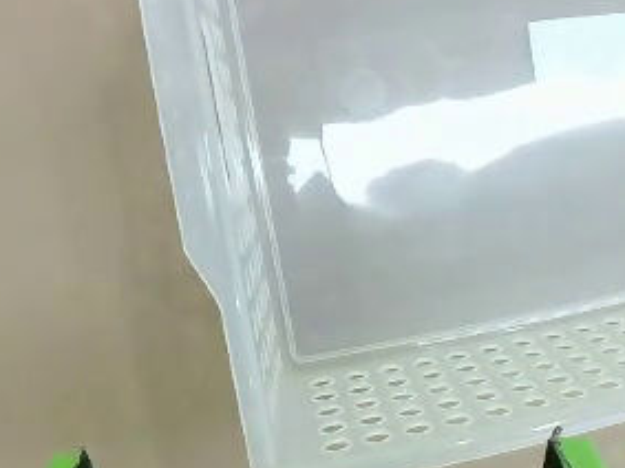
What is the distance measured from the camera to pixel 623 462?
0.978 feet

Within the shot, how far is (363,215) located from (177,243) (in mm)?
65

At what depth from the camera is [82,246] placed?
0.895ft

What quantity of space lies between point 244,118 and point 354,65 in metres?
0.042

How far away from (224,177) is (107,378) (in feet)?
0.359

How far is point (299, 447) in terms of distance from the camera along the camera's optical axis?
0.223m

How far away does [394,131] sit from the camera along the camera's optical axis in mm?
273

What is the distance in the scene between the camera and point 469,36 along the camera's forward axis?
270mm

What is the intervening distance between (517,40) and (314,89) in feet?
0.244

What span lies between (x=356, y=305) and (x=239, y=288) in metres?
0.081

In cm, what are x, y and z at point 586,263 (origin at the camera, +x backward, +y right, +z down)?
(-28.5, 10.1, 1.1)

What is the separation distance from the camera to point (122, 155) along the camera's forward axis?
0.883 feet

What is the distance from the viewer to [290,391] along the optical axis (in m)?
0.258

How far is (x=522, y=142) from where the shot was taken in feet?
0.908

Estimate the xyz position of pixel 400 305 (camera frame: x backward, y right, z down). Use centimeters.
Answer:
(-28.2, 3.1, 2.5)

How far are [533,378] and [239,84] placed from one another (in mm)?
137

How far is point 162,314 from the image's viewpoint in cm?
27.8

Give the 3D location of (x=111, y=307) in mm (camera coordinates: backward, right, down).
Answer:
(-276, -71, 26)
